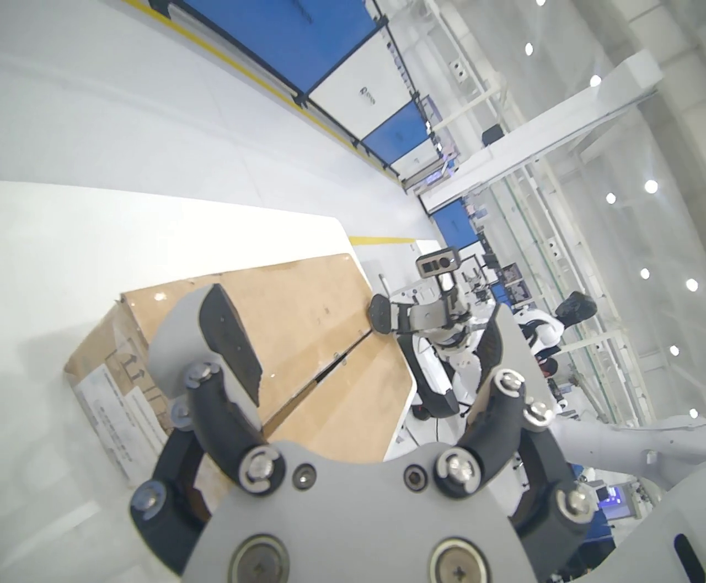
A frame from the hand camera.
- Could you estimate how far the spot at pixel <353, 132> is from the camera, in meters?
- Estimated at 3.546 meters.
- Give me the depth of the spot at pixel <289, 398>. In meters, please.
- Somewhere near 0.208 meters.
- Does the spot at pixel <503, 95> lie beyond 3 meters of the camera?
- yes
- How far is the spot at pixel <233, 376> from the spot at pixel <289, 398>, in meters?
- I get 0.139 meters.
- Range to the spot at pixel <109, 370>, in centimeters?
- 17.1 centimeters or so.
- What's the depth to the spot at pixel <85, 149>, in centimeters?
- About 88.0 centimeters from the camera.
